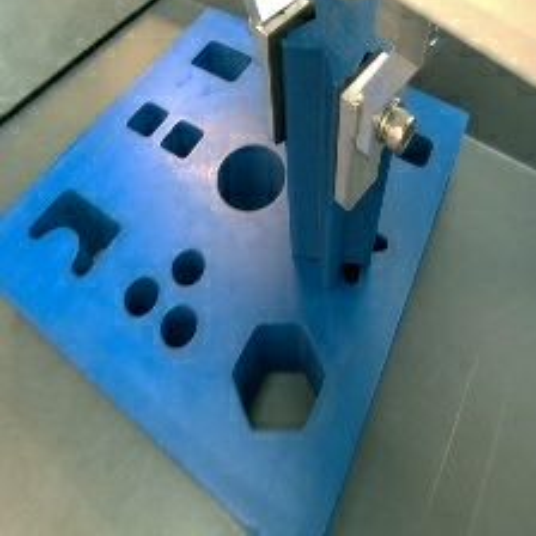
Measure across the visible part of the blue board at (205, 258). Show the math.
Real span ≈ 22.6 cm
Edge pixels: (31, 188), (393, 335)
Span in the image = √((393 − 31)² + (335 − 188)²) = 391 px
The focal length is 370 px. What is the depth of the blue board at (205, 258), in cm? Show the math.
Depth = focal length × real span ÷ span in the image = 370 × 22.6 ÷ 391 = 21.4 cm
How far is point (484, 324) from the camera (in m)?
0.233
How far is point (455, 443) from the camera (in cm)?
20.2
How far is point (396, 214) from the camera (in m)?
0.214
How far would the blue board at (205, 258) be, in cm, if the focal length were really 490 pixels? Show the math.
Depth = focal length × real span ÷ span in the image = 490 × 22.6 ÷ 391 = 28.3 cm
